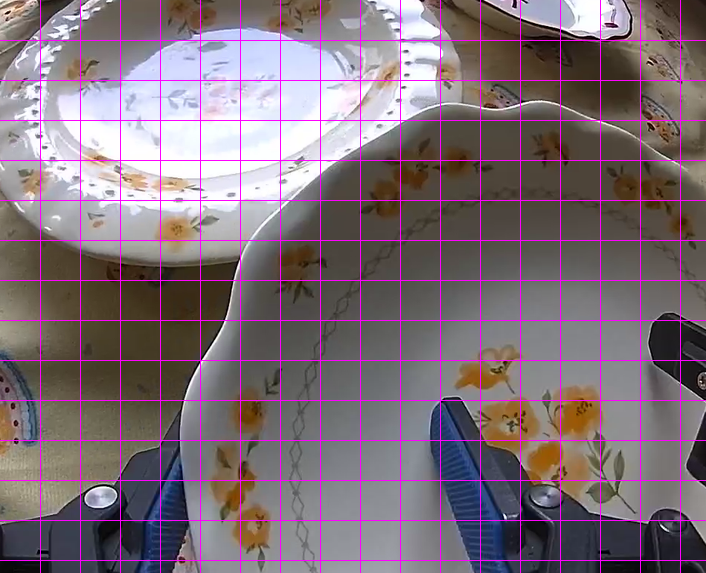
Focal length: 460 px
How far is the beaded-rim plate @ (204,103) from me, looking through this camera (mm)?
185
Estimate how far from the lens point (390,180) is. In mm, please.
123
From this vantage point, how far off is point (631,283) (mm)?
145
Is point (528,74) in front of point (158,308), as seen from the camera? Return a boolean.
false
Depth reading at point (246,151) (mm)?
175
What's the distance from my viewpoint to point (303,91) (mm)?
192
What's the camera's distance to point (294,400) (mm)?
109
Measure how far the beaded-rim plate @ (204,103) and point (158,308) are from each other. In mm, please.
95
